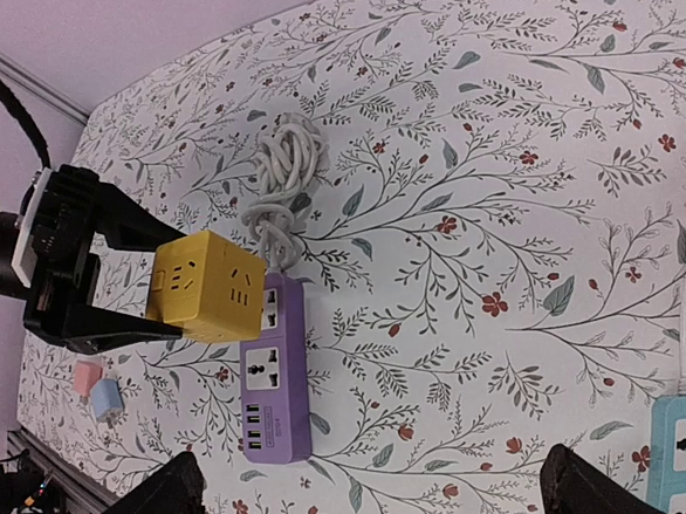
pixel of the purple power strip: (273, 374)
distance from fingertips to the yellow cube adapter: 6.7 in
